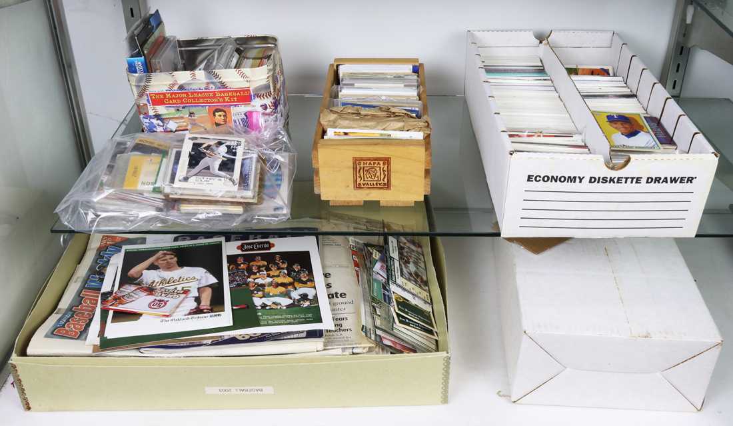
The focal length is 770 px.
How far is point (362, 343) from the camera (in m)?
0.924
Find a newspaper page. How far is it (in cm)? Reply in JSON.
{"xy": [79, 300], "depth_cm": 98.0}
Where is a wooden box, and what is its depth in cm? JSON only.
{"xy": [372, 156], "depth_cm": 86.2}
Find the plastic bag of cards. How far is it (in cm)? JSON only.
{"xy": [185, 182], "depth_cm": 88.5}
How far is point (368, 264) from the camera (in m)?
1.053
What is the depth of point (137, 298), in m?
0.966
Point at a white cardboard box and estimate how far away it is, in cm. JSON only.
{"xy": [588, 176], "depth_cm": 79.9}
